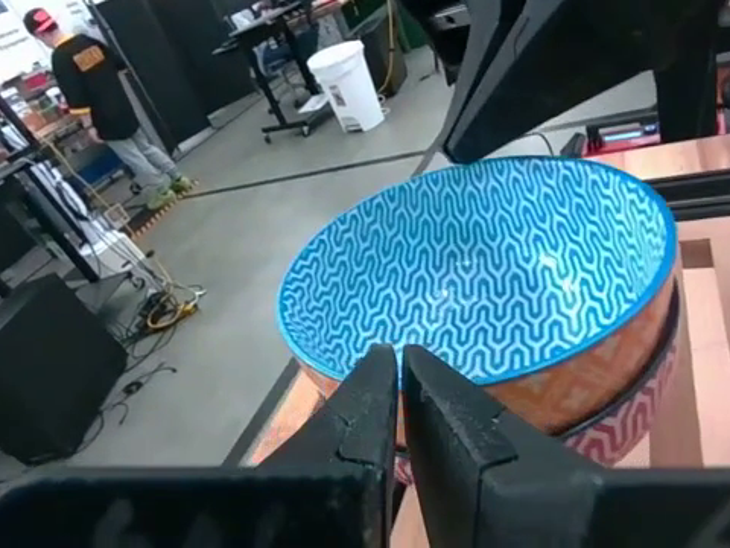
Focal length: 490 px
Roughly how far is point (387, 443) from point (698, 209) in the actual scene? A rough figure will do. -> Around 52 centimeters, point to point.
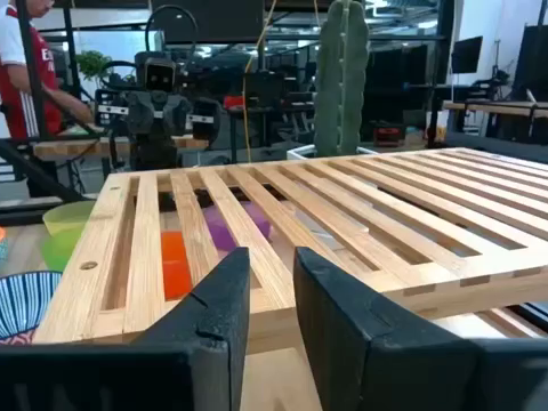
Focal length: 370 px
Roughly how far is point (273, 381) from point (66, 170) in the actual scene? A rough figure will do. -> Around 189 centimeters, point to point.
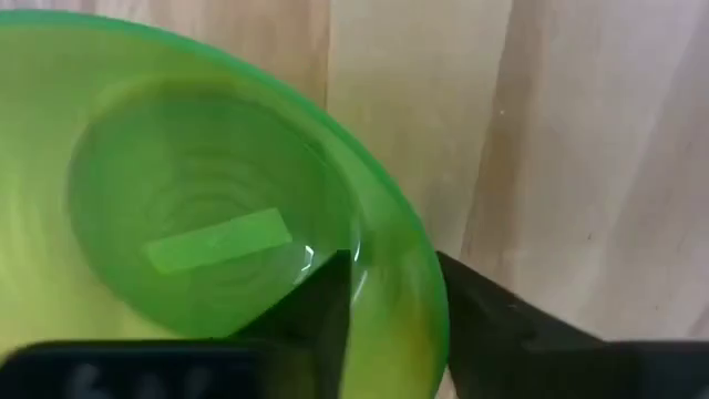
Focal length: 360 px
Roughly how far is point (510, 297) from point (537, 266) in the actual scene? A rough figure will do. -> Around 6 centimeters, point to point.
